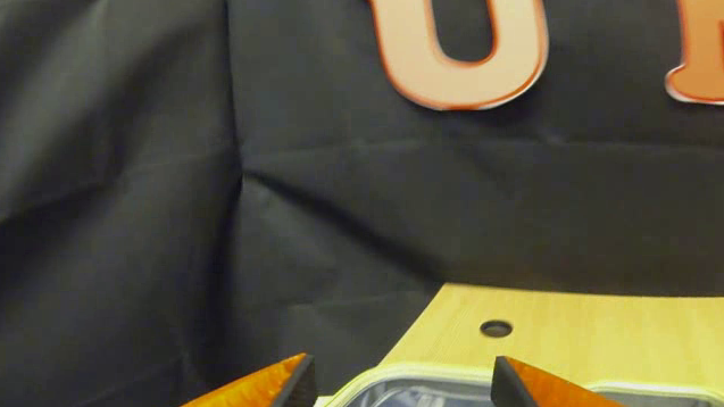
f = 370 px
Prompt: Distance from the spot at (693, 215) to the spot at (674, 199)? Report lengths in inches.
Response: 2.2

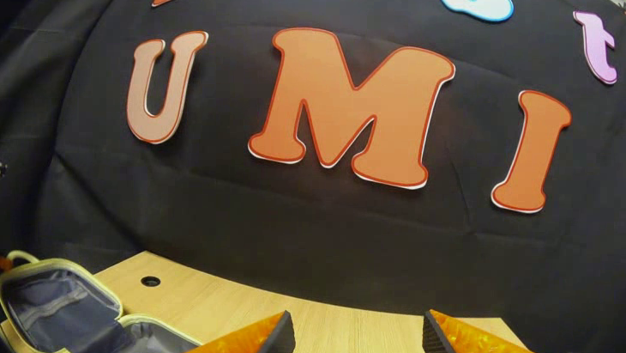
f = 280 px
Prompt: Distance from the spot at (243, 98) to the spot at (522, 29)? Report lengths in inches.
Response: 25.1

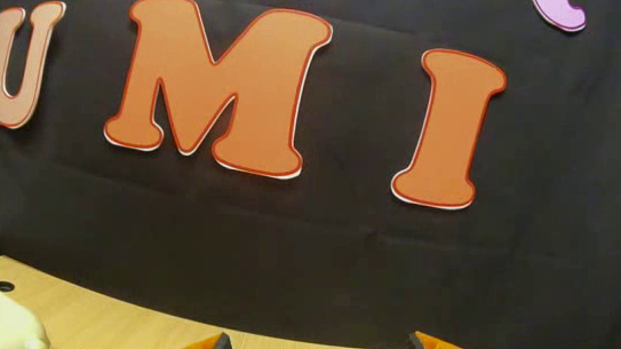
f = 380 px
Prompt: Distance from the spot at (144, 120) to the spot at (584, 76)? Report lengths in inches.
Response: 33.1

